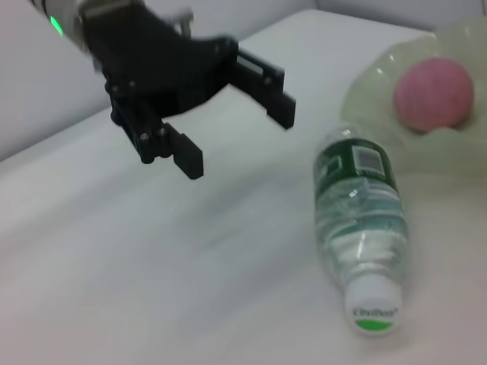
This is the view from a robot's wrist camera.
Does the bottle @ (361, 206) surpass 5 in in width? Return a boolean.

false

